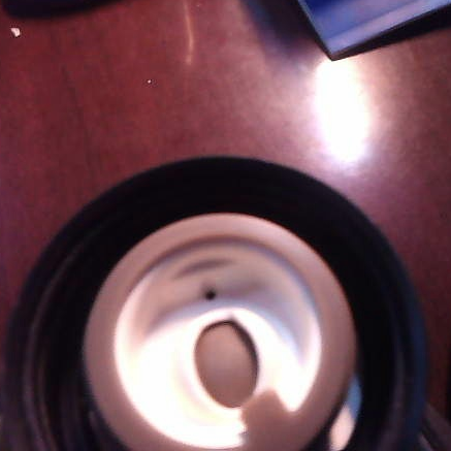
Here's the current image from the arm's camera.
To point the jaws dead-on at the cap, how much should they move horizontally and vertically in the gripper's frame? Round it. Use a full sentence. For the TCP to aim directly at the cap, the required in-plane correction is 0 inches right and 1 inch up.
